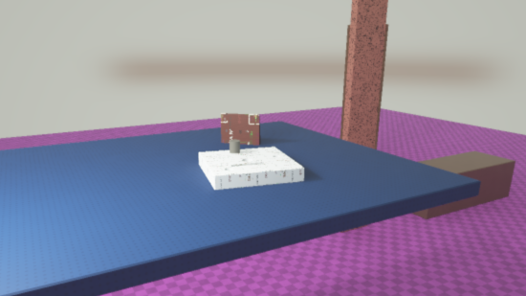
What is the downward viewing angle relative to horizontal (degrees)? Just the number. 14
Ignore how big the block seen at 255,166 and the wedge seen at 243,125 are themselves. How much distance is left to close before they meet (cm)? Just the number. 12.3
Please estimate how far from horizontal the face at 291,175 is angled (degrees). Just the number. 90
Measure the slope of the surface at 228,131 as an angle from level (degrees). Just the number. 90
